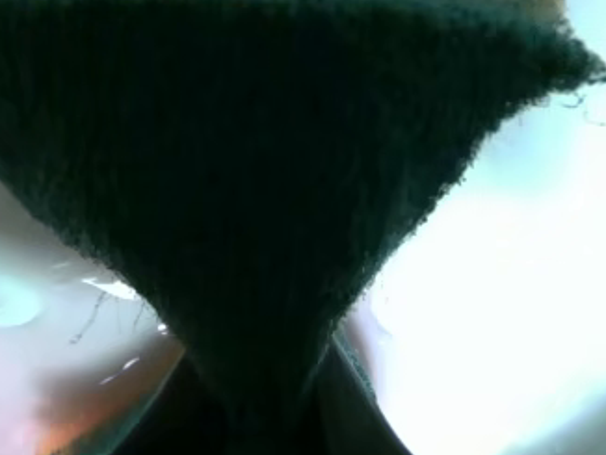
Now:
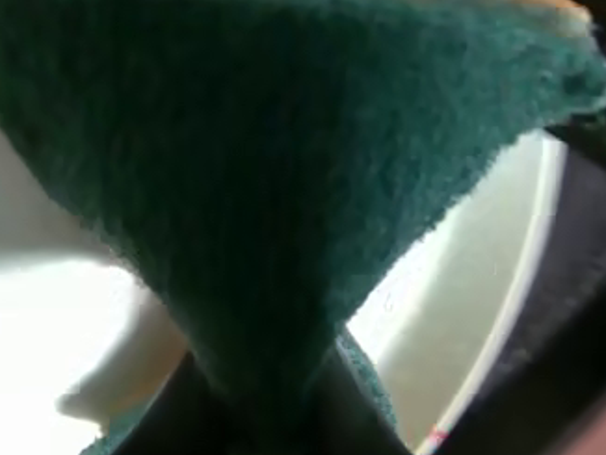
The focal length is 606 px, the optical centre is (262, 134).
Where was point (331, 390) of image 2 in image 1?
on the gripper
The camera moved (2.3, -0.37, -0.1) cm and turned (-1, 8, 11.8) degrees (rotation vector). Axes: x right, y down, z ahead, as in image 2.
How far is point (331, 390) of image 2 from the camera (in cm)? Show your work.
Same point in image 1: it moves with the camera, so can't triangulate
Depth by eye ≈ 7.2 cm
